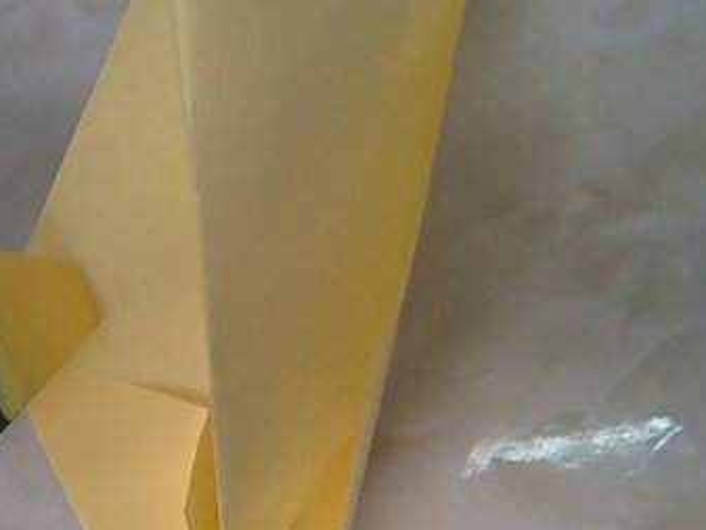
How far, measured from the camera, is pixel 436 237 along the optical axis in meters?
0.177

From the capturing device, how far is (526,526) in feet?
0.528

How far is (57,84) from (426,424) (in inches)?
5.41

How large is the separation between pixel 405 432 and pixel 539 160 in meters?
0.062

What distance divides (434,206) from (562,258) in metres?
0.029

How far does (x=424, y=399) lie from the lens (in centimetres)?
17.2

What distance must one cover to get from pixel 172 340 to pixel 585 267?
81 mm

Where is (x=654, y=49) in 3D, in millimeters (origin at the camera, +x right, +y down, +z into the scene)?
(57, -41, 166)

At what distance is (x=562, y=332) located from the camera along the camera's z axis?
0.164 meters

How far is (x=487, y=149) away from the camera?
0.176m

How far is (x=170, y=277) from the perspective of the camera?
0.527 ft

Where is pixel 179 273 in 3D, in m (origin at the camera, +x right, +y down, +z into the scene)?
(-0.034, 0.002, 0.160)

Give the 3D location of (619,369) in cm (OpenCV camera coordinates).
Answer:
(5.0, 2.0, 15.9)

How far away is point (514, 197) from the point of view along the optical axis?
0.172 m

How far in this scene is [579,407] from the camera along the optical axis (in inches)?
6.33

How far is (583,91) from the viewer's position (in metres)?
0.170

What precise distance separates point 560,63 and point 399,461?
87 millimetres

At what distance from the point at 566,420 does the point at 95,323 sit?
94mm
